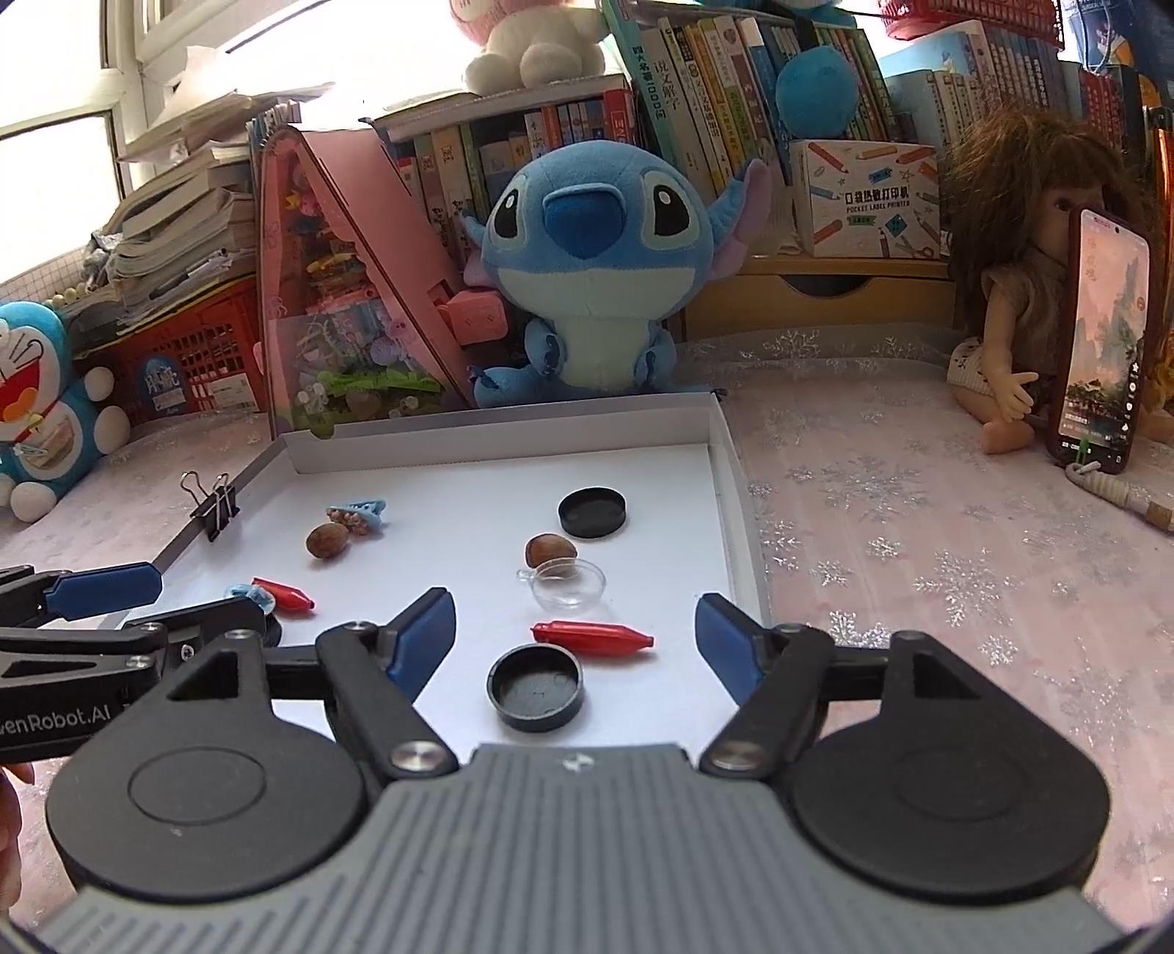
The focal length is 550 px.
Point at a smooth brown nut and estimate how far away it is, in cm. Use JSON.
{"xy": [544, 548], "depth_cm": 23.6}
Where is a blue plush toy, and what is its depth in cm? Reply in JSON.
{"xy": [596, 240], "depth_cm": 28.7}
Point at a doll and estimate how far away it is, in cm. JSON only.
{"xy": [1004, 187], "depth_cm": 23.4}
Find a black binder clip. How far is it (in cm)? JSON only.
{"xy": [218, 508], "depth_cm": 27.8}
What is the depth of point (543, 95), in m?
0.362
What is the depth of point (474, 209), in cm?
42.6
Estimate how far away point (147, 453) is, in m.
0.454
